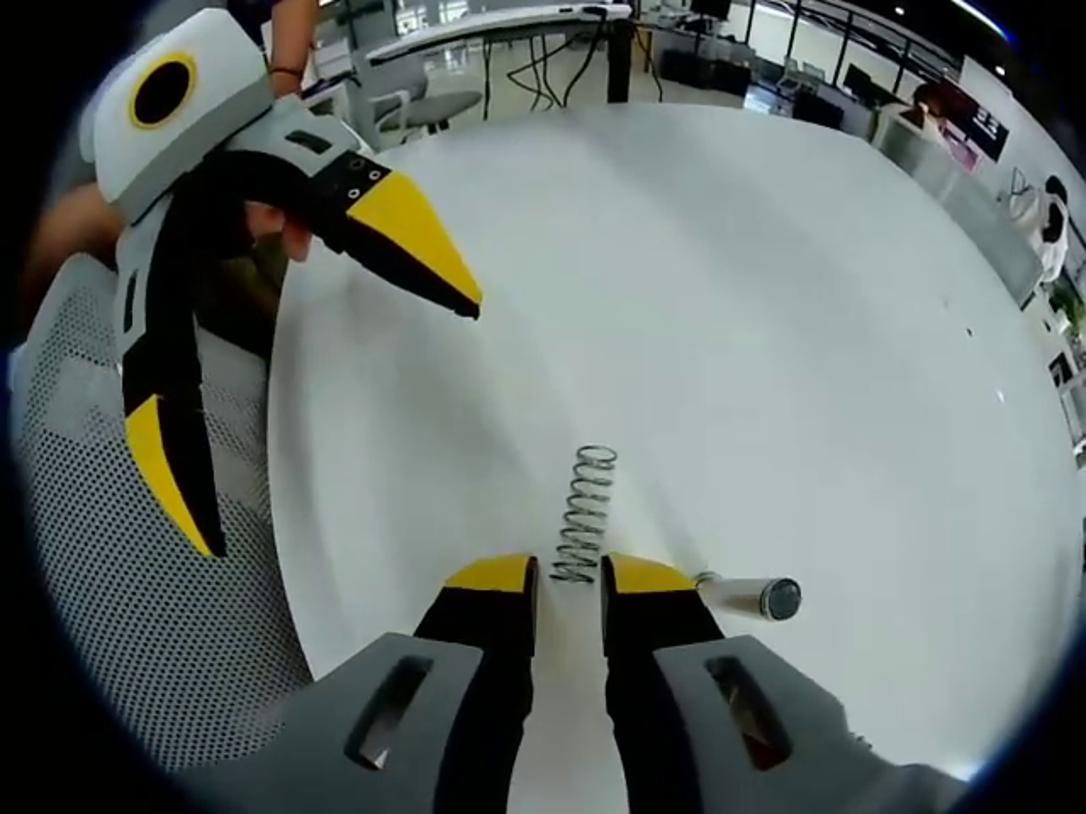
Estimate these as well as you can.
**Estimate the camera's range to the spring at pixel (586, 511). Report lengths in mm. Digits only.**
134

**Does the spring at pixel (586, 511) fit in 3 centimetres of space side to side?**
yes

